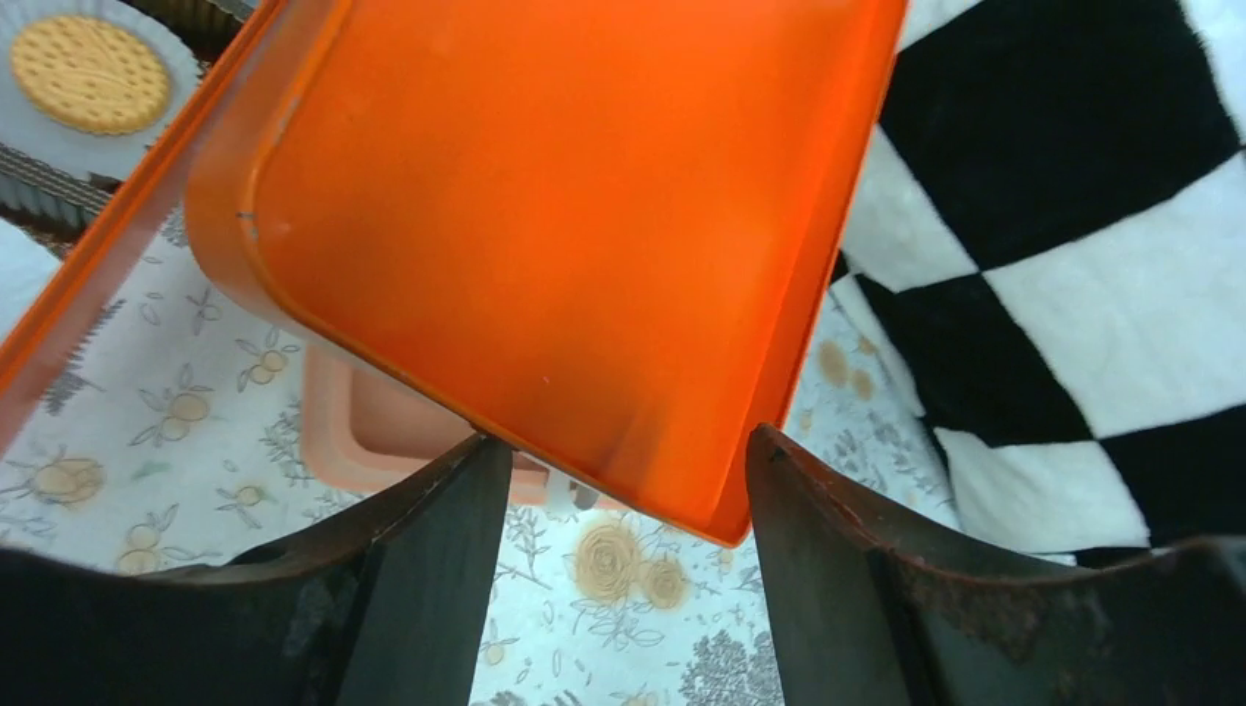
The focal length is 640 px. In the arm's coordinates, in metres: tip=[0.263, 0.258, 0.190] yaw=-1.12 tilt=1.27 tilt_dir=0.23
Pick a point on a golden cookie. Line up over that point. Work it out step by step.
Golden cookie: at (88, 72)
Going straight down, the gripper lands at: (560, 458)
Offset right in the picture ≈ -0.146 m
Offset up in the picture ≈ 0.160 m
Picture right, in the arm's axes = (cos(yaw), sin(yaw)) = (cos(-1.12), sin(-1.12)) = (0.436, -0.900)
Picture up, in the arm's axes = (-sin(yaw), cos(yaw)) = (0.900, 0.436)
Move = offset right * picture right + offset up * picture up = -0.146 * (0.436, -0.900) + 0.160 * (0.900, 0.436) = (0.080, 0.201) m
Goal = tip + move = (0.263, 0.258) + (0.080, 0.201) = (0.343, 0.459) m
Distance to move = sqrt(0.080^2 + 0.201^2) = 0.216 m
Already lined up (within 0.02 m)? 0.216 >= 0.02, so no
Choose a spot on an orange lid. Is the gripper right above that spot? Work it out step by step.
Orange lid: at (520, 187)
Going straight down, the gripper lands at: (560, 458)
Offset right in the picture ≈ -0.026 m
Offset up in the picture ≈ 0.064 m
Picture right, in the arm's axes = (cos(yaw), sin(yaw)) = (cos(-1.12), sin(-1.12)) = (0.436, -0.900)
Picture up, in the arm's axes = (-sin(yaw), cos(yaw)) = (0.900, 0.436)
Move = offset right * picture right + offset up * picture up = -0.026 * (0.436, -0.900) + 0.064 * (0.900, 0.436) = (0.046, 0.051) m
Goal = tip + move = (0.263, 0.258) + (0.046, 0.051) = (0.309, 0.309) m
Distance to move = sqrt(0.046^2 + 0.051^2) = 0.069 m
Lined up (within 0.02 m)? 0.069 >= 0.02, so no
